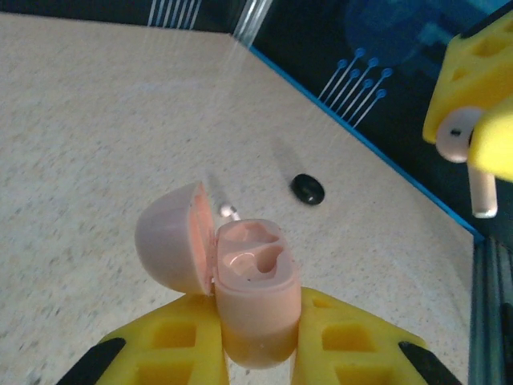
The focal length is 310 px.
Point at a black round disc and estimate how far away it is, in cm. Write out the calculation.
Pixel: (305, 186)
Edge pixels: (294, 177), (320, 202)
Apparent size = √((320 − 294)² + (202 − 177)²) = 36 px
True size ≈ 4.8 cm
Depth = focal length × true size / apparent size = 310 × 4.8 / 36 = 41.3 cm
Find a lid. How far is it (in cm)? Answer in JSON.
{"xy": [175, 240], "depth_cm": 6.4}
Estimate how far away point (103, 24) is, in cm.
50.6
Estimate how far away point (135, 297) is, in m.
0.236
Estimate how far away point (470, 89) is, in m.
0.092
